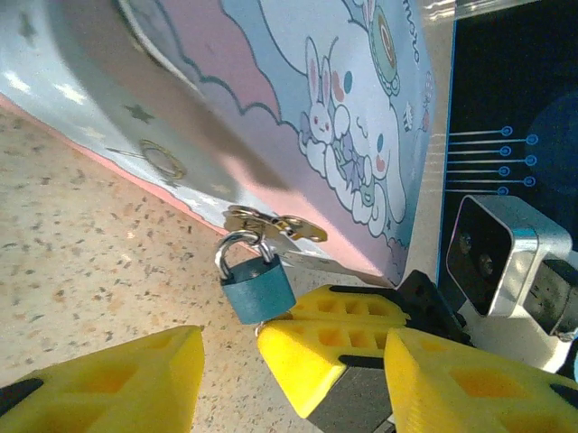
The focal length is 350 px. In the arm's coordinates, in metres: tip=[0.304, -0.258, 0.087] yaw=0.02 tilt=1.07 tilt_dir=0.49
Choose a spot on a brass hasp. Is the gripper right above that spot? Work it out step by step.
Brass hasp: at (271, 224)
Where the gripper would land: (124, 298)
Error right in the image ≈ 0.020 m
Error up in the image ≈ 0.030 m
Image right, in the arm's axes = (cos(yaw), sin(yaw)) = (cos(0.02), sin(0.02)) = (1.000, 0.020)
Image up, in the arm's axes = (-sin(yaw), cos(yaw)) = (-0.020, 1.000)
Move = error right × image right + error up × image up = 0.020 × (1.000, 0.020) + 0.030 × (-0.020, 1.000) = (0.019, 0.030) m
Goal = tip + move = (0.304, -0.258) + (0.019, 0.030) = (0.323, -0.228) m
Distance to move = √(0.019² + 0.030²) = 0.036 m
Lined up (within 0.02 m)? 0.036 ≥ 0.02, so no
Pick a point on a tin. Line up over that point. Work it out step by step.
Tin: at (298, 108)
Where the gripper would land: (124, 298)
Error right in the image ≈ 0.003 m
Error up in the image ≈ 0.063 m
Image right, in the arm's axes = (cos(yaw), sin(yaw)) = (cos(0.02), sin(0.02)) = (1.000, 0.020)
Image up, in the arm's axes = (-sin(yaw), cos(yaw)) = (-0.020, 1.000)
Move = error right × image right + error up × image up = 0.003 × (1.000, 0.020) + 0.063 × (-0.020, 1.000) = (0.002, 0.063) m
Goal = tip + move = (0.304, -0.258) + (0.002, 0.063) = (0.306, -0.195) m
Distance to move = √(0.002² + 0.063²) = 0.063 m
Already lined up (within 0.02 m)? 0.063 ≥ 0.02, so no
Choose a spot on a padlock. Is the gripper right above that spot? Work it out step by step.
Padlock: at (257, 287)
Where the gripper would land: (124, 298)
Error right in the image ≈ 0.026 m
Error up in the image ≈ 0.005 m
Image right, in the arm's axes = (cos(yaw), sin(yaw)) = (cos(0.02), sin(0.02)) = (1.000, 0.020)
Image up, in the arm's axes = (-sin(yaw), cos(yaw)) = (-0.020, 1.000)
Move = error right × image right + error up × image up = 0.026 × (1.000, 0.020) + 0.005 × (-0.020, 1.000) = (0.026, 0.006) m
Goal = tip + move = (0.304, -0.258) + (0.026, 0.006) = (0.330, -0.252) m
Distance to move = √(0.026² + 0.006²) = 0.027 m
Lined up (within 0.02 m)? 0.027 ≥ 0.02, so no
